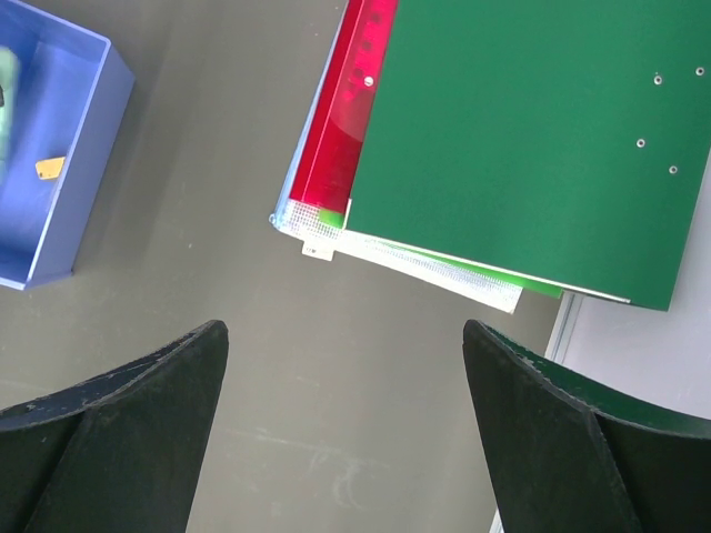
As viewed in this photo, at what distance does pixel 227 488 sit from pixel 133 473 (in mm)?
338

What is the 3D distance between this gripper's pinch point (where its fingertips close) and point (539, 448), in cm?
7.4

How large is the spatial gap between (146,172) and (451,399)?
33.4 cm

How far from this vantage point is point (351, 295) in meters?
0.385

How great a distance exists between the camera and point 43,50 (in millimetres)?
320

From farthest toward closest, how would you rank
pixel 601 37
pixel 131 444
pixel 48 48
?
pixel 601 37 > pixel 48 48 > pixel 131 444

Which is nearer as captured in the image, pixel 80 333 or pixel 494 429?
pixel 494 429

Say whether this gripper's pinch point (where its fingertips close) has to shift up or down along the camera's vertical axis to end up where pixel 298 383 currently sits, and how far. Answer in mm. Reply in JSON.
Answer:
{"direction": "down", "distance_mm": 80}

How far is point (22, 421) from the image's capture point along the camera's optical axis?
6.6 centimetres

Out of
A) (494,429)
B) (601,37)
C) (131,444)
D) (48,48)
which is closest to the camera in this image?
(131,444)

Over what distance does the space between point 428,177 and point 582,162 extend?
0.129 metres

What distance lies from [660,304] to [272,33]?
0.394m

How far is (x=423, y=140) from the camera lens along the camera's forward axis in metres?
0.358

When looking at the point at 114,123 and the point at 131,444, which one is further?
the point at 114,123

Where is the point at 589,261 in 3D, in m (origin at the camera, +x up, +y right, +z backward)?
(0.007, 0.196, -0.362)

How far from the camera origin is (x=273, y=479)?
15.20 inches

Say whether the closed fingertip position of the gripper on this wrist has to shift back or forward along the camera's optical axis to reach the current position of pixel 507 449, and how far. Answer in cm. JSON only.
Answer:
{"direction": "back", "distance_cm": 4.1}

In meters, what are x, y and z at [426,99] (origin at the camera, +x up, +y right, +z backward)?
(0.140, 0.058, -0.356)

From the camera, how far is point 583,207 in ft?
1.180

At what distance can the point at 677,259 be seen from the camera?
361 millimetres

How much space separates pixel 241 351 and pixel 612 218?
0.332 metres

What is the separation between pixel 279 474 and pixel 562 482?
13.97 inches

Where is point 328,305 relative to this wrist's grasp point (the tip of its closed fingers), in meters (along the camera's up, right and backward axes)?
(-0.011, -0.020, -0.233)

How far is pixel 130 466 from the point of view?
8.3 cm

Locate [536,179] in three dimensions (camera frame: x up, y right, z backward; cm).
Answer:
(7.5, 15.0, -35.9)

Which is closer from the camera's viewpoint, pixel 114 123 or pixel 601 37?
pixel 114 123

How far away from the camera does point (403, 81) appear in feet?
1.167
